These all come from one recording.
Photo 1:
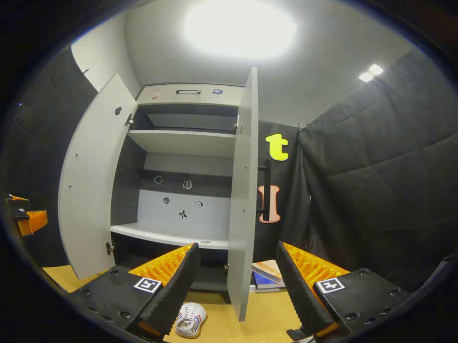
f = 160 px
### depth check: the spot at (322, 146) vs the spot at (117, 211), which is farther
spot at (322, 146)

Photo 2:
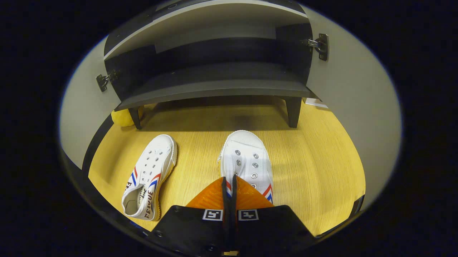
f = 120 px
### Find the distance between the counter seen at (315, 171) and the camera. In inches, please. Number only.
6.6

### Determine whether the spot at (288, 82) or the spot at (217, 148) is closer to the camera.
spot at (288, 82)

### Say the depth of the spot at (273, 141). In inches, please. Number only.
9.1

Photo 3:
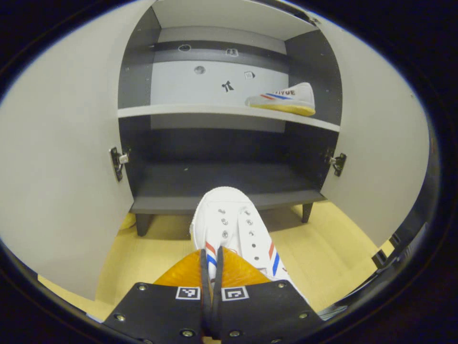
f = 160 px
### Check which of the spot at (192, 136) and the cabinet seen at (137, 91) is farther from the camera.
spot at (192, 136)

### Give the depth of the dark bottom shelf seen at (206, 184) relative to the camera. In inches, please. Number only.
12.7

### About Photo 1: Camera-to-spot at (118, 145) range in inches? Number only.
20.9

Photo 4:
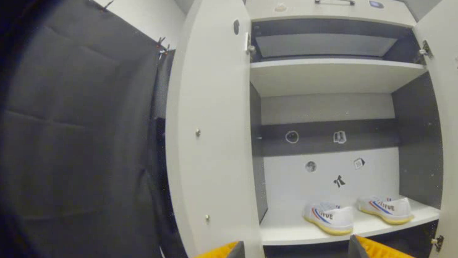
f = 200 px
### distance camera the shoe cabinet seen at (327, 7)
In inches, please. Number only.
17.1

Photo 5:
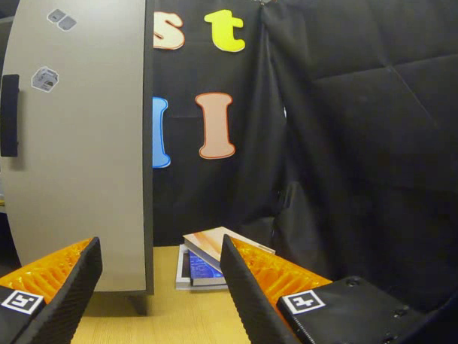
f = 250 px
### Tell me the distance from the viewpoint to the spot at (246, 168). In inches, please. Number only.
42.7

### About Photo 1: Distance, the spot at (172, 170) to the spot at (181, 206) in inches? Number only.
8.9

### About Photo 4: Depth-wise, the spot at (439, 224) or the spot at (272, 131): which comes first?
spot at (439, 224)

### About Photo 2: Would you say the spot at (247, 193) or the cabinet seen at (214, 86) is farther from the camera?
cabinet seen at (214, 86)

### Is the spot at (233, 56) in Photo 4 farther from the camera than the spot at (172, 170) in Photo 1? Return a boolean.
false

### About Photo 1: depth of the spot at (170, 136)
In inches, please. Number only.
24.8

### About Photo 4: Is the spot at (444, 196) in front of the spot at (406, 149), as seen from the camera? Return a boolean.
true

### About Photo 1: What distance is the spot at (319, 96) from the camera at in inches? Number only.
52.2

